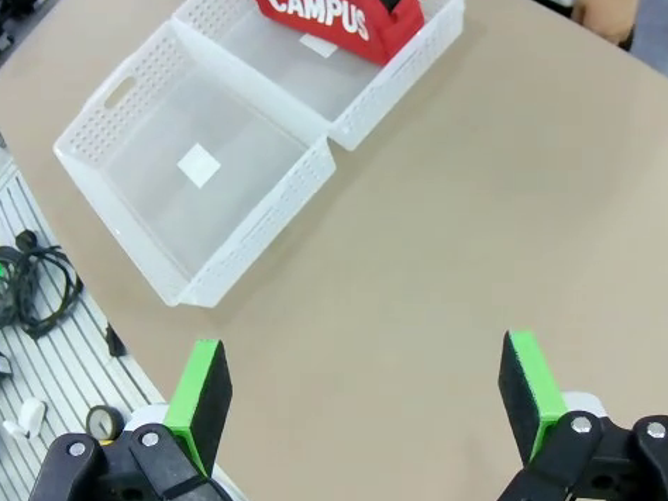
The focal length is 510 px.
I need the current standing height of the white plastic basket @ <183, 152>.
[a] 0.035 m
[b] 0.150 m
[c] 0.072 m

[c] 0.072 m

